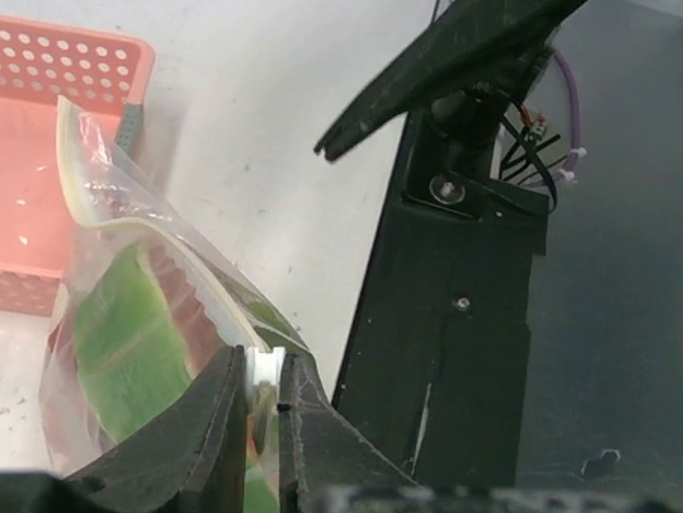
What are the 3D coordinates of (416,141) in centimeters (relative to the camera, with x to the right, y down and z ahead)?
(6.4, -10.0, 58.3)

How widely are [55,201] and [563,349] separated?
0.411 m

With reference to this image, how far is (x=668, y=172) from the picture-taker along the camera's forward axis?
24.88 inches

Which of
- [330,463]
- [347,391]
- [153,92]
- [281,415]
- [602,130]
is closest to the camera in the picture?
[330,463]

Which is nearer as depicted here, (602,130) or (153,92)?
(153,92)

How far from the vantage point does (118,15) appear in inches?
24.07

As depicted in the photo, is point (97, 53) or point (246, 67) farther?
point (246, 67)

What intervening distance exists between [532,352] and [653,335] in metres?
0.107

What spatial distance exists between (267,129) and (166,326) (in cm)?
40.6

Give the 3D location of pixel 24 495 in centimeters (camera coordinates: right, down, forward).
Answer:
(-1.6, 1.2, 3.1)

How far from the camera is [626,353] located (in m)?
0.522

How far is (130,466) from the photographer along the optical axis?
0.255 ft

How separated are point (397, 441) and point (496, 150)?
0.950 ft

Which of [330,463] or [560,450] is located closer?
[330,463]

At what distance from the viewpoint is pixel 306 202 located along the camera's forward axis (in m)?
0.541

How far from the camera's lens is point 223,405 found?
0.344ft

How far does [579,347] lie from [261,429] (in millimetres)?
436

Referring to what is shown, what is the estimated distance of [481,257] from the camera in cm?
54.0

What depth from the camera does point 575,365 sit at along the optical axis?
1.666ft

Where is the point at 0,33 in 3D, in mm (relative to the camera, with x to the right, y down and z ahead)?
(-260, -170, 483)

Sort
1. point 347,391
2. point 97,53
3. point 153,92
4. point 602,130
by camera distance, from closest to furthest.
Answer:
point 347,391 → point 97,53 → point 153,92 → point 602,130

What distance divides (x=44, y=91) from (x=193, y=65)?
13.5cm

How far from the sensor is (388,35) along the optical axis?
662mm
